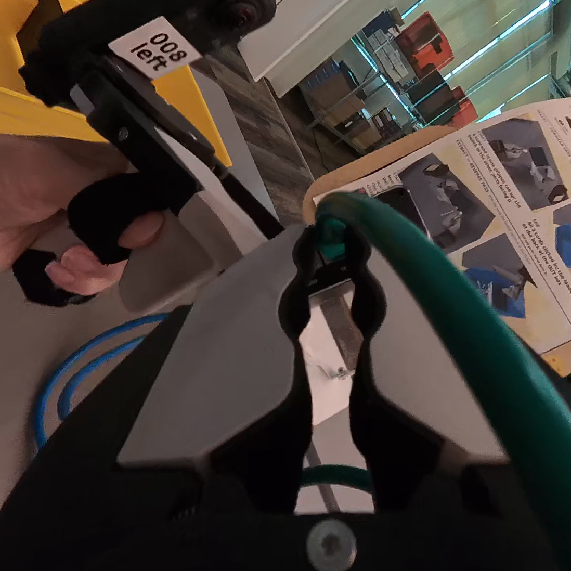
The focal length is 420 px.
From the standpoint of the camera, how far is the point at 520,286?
450 millimetres

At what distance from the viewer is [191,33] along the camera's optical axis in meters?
0.205

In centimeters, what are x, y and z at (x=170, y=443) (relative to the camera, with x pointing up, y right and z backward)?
(-2.4, -1.7, -7.1)

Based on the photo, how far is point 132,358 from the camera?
8.7 centimetres

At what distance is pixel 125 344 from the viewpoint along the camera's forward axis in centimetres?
40.1

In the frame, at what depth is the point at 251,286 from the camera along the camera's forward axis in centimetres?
10.2

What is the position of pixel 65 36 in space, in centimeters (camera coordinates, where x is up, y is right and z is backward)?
(11.6, -9.9, -19.9)

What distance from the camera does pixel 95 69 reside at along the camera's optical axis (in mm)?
180

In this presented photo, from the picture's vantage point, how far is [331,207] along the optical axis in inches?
3.76

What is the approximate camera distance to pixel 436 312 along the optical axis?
2.22 inches

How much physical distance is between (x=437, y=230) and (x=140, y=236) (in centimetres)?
40.3

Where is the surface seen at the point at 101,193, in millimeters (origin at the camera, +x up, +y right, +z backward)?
(36, -68, -167)

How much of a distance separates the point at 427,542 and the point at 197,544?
0.028 metres

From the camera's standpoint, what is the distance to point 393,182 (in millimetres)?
513

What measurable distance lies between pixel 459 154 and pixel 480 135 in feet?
0.119
